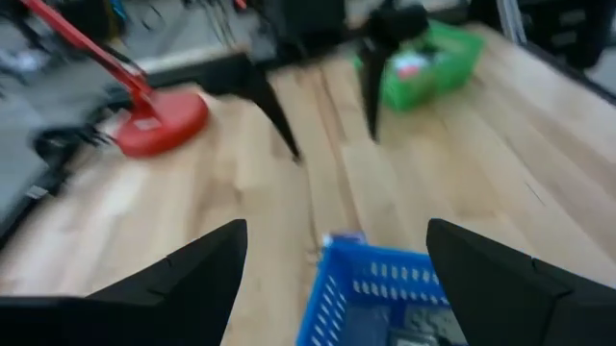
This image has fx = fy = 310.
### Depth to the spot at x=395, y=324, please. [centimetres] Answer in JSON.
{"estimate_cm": 22}

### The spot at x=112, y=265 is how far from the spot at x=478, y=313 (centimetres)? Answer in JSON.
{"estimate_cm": 35}

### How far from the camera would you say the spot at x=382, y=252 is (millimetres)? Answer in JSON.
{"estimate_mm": 210}

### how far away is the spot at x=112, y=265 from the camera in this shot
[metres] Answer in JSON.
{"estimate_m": 0.32}

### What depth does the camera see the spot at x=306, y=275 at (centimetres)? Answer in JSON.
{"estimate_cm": 27}

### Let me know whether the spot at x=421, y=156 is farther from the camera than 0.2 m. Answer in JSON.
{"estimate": true}

